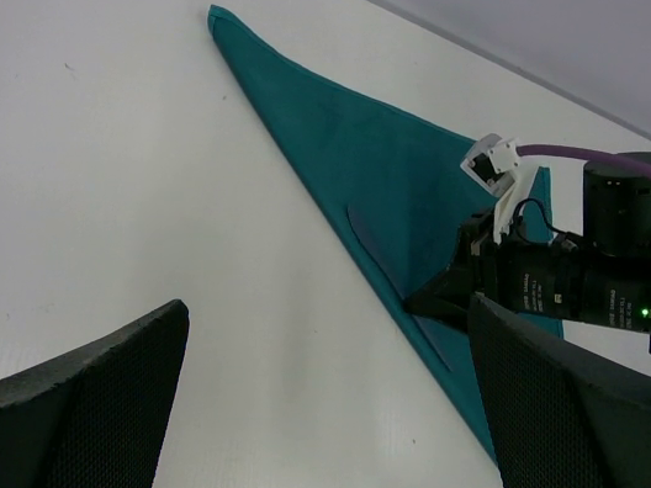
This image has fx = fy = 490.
Input: Please determine whether the napkin at (359, 166) is closer to the camera than the spot at (101, 191). True or false?
Output: False
Input: If I'm looking through this camera, how far away is the spot at (333, 369)? Round it. Tell me briefly.
Output: The z-distance from the camera to the spot at (333, 369) is 42 cm.
Input: How much distance separates the camera from the spot at (570, 462)? Round it. Tell me briefly.
Output: In camera coordinates, the spot at (570, 462) has a depth of 8 cm.
Input: Estimate depth: the spot at (424, 445). Round it. Tell me briefly.
Output: The spot at (424, 445) has a depth from the camera of 44 cm.
